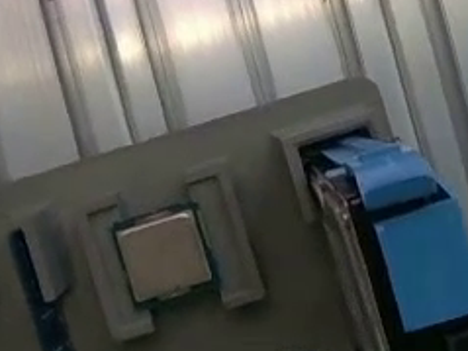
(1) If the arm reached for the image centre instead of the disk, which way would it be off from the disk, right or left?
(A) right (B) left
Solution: B
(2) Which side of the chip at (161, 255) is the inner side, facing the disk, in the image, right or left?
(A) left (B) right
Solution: B
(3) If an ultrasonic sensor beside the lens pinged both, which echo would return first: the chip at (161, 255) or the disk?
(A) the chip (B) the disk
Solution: B
